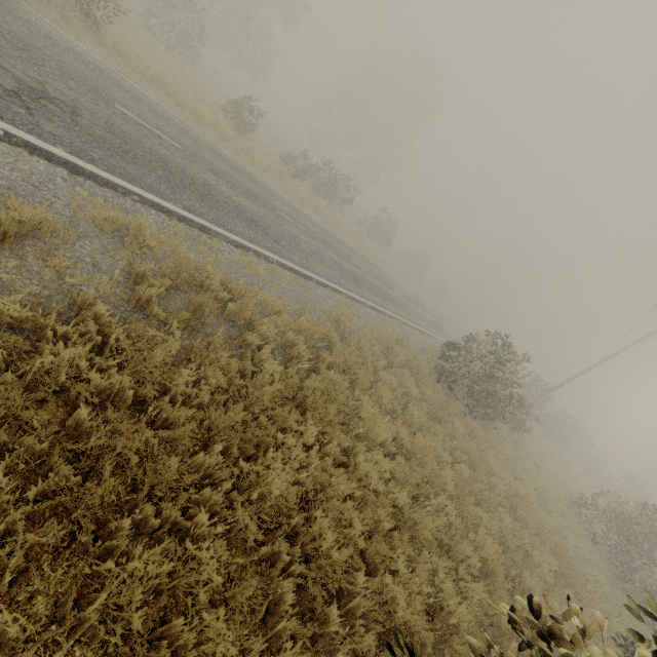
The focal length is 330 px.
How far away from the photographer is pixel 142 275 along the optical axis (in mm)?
4969

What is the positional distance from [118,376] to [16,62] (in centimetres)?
699

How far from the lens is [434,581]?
17.7ft

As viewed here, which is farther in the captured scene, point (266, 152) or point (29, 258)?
point (266, 152)

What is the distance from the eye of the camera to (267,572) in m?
3.53

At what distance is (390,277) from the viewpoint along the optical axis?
24.9m

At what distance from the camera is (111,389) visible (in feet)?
11.8

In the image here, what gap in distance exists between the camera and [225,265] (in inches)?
292

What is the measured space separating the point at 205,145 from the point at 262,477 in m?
12.2

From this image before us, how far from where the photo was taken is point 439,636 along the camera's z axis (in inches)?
181

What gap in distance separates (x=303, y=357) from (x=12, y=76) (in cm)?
717

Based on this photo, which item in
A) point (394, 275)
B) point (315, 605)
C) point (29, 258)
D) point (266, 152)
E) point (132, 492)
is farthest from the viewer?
point (394, 275)

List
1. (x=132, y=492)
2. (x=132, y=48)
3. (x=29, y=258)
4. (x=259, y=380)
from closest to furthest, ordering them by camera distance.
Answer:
(x=132, y=492)
(x=29, y=258)
(x=259, y=380)
(x=132, y=48)

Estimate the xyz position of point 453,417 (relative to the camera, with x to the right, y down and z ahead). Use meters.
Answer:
(4.50, 3.20, 11.84)

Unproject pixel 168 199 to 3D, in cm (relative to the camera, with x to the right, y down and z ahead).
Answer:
(-346, -280, 713)

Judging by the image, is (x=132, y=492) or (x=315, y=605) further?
(x=315, y=605)

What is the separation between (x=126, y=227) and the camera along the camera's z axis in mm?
5691

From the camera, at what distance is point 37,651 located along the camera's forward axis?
87.2 inches

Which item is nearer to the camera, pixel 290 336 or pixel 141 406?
pixel 141 406

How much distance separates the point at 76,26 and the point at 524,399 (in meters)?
21.8

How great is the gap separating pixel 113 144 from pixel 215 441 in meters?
6.64
